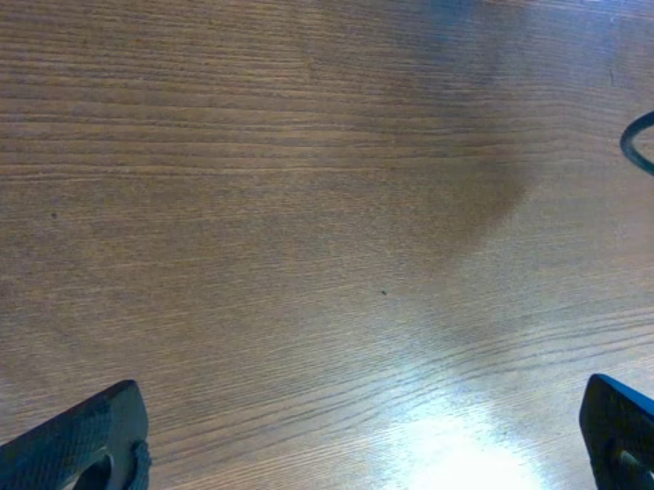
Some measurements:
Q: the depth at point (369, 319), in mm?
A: 288 mm.
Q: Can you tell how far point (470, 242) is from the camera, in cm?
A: 30.3 cm.
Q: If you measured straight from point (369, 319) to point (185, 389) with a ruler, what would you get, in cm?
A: 11.7 cm.
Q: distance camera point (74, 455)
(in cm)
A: 7.6 cm.
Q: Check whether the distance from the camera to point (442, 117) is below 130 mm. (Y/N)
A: N.
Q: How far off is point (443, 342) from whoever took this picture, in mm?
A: 308 mm.
